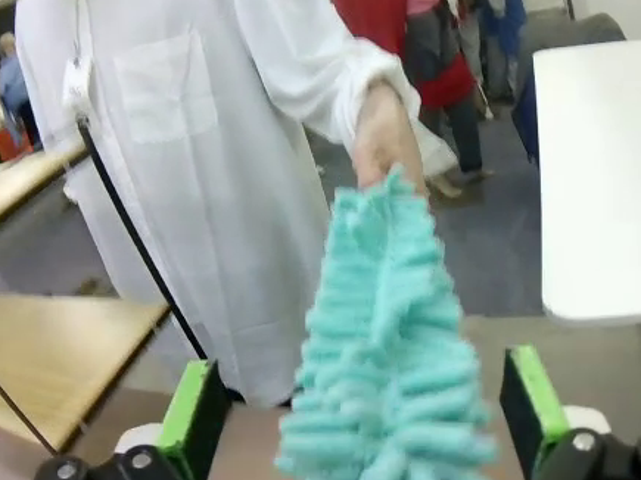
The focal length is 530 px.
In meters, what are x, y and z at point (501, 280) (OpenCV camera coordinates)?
(0.674, 0.156, 1.896)

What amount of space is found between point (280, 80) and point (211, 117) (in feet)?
0.345

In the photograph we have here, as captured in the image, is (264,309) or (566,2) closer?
(264,309)

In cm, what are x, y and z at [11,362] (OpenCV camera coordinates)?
(-35.2, 14.3, 52.2)

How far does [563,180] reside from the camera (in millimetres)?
795

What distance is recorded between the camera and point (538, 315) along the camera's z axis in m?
1.676

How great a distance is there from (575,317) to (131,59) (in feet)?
2.055

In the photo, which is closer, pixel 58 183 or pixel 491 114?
pixel 58 183

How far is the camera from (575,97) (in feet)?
3.476

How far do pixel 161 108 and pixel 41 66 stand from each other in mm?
240

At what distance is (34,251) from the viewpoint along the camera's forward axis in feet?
11.360

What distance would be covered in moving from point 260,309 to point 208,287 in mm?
81

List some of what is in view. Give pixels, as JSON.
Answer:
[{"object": "duster", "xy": [385, 346]}]

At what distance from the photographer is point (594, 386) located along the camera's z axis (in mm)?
1355

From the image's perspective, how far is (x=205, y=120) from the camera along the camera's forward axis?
646 millimetres

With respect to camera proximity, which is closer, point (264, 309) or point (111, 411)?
point (111, 411)

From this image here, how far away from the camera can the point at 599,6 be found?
9.303ft

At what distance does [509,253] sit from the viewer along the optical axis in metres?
2.013
